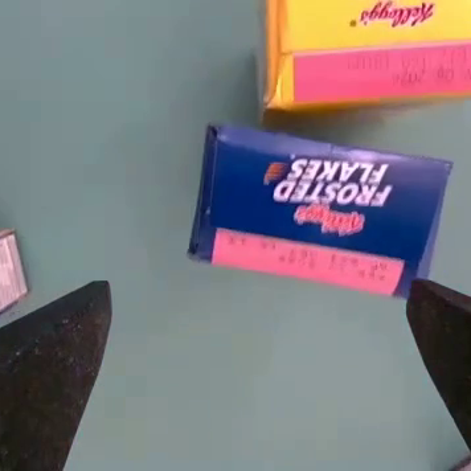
how much further forward from the fingertips to the blue cereal box located at column 318, row 211
A rough figure will do.
22 mm.
